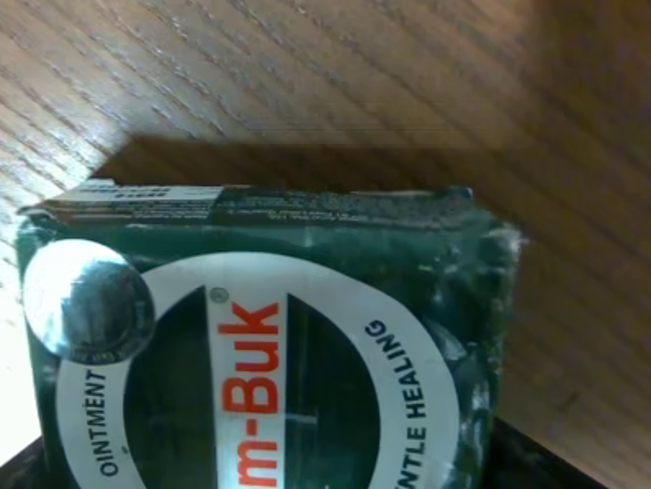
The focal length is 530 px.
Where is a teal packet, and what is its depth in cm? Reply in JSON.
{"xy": [265, 324], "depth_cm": 6.4}
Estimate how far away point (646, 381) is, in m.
0.090
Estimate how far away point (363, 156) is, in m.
0.082
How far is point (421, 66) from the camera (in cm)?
7.7
